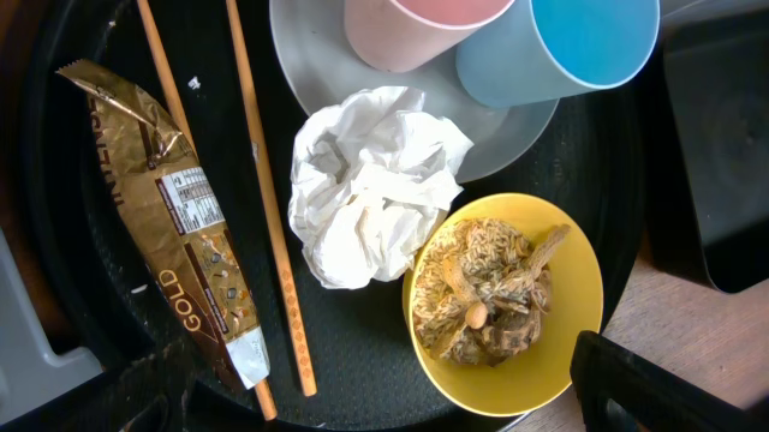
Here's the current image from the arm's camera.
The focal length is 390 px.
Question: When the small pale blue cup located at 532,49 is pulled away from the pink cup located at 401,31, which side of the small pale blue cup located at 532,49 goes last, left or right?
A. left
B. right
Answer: A

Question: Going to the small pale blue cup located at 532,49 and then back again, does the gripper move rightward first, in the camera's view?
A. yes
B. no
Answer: A

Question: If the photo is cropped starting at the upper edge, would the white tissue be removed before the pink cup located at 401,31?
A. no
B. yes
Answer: A

